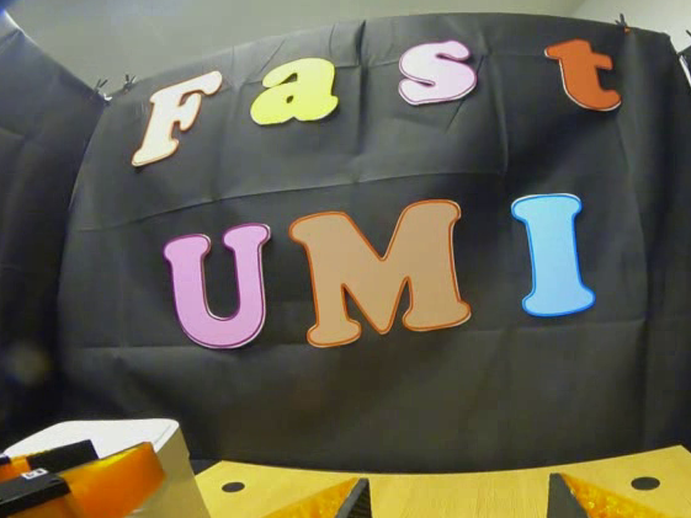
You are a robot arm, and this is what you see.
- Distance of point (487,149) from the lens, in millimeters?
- The depth is 799 mm.
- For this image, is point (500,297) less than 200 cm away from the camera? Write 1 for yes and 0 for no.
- 1
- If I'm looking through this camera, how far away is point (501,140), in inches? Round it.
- Close to 31 in.
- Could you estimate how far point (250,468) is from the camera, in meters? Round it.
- It's roughly 0.79 m from the lens.
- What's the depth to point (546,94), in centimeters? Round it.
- 78 cm from the camera.
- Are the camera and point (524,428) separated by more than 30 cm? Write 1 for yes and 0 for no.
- 1
